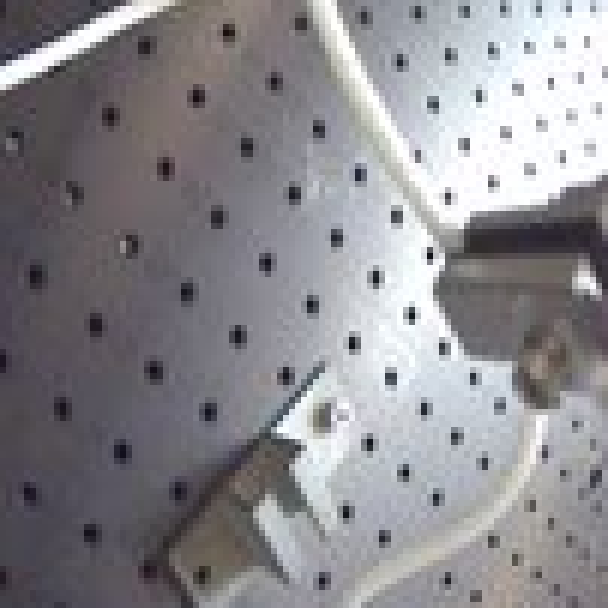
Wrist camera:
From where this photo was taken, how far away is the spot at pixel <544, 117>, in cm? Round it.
35
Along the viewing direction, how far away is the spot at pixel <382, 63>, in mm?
279
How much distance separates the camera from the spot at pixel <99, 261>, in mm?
210
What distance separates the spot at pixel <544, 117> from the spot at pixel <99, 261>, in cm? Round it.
26
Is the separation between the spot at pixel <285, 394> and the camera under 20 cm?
no
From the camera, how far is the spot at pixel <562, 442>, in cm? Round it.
36
